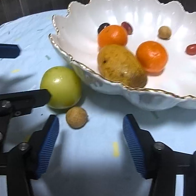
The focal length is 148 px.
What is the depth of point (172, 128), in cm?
13.9
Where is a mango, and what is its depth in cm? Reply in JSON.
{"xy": [120, 65], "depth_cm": 15.7}
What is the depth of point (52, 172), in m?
0.117
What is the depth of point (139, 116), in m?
0.156
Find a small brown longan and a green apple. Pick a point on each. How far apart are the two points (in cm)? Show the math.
Small brown longan: pixel (76, 117), depth ~ 14.4 cm
Green apple: pixel (61, 87), depth ~ 14.6 cm
Difference across the image ~ 3.4 cm
Depth difference = 14.6 - 14.4 = 0.2 cm
Straight-line distance = sqrt(difference across the image**2 + depth difference**2) = sqrt(3.4**2 + 0.2**2) = 3.4 cm
